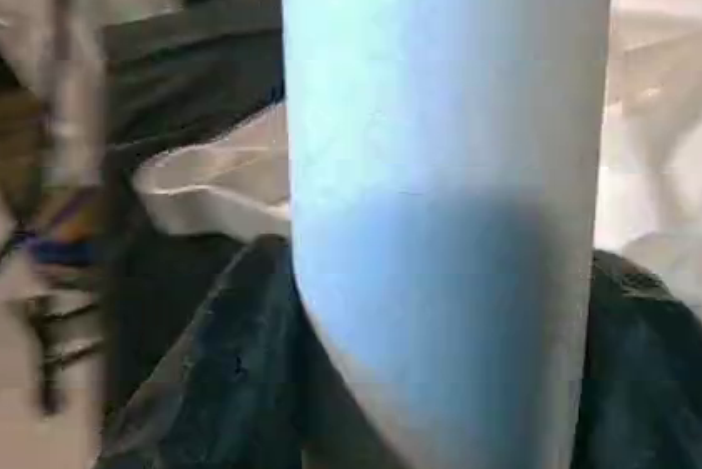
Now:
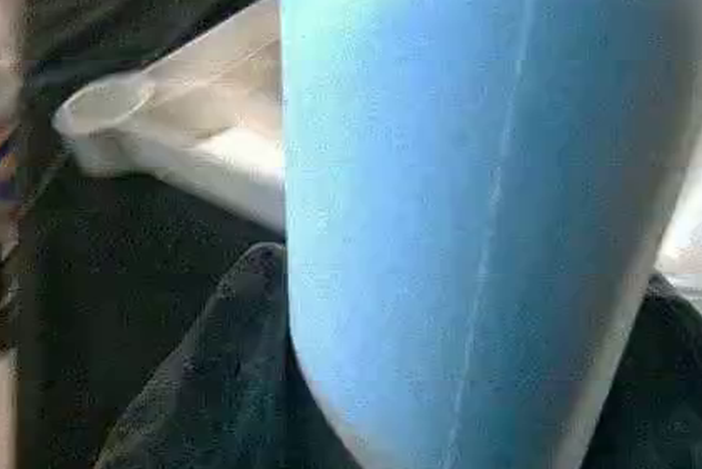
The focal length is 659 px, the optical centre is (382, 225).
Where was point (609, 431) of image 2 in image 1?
on the gripper
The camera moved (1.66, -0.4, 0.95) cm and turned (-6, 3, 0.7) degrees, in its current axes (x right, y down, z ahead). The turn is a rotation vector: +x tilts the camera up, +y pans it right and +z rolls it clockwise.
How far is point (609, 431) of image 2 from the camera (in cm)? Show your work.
In image 1: it moves with the camera, so can't triangulate
Depth by eye ≈ 8.1 cm
